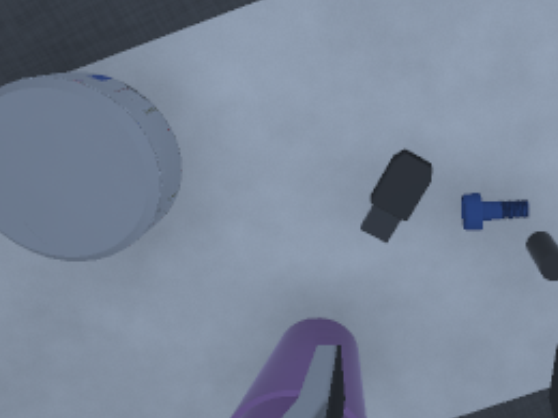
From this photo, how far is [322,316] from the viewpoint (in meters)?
0.316

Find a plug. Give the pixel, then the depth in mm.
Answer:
(395, 193), 270 mm

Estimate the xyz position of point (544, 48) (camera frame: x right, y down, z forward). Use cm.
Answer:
(12.7, -7.8, 24.7)

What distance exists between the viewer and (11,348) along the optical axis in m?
0.357

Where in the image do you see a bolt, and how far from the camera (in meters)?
(490, 211), 0.264 meters

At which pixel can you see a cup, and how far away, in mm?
(288, 382), 249 mm

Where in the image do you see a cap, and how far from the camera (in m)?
(548, 256), 0.248 m

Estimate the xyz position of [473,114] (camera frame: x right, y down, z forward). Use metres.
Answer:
(0.097, -0.047, 0.265)

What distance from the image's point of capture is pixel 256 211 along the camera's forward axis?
30.4cm

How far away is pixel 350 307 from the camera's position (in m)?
0.311

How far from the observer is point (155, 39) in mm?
285

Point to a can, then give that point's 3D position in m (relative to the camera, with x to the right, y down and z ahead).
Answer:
(71, 163), at (-0.085, -0.020, 0.275)

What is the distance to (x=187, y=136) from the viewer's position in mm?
298

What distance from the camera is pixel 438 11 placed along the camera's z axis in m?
0.253

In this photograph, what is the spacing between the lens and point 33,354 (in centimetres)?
35.6
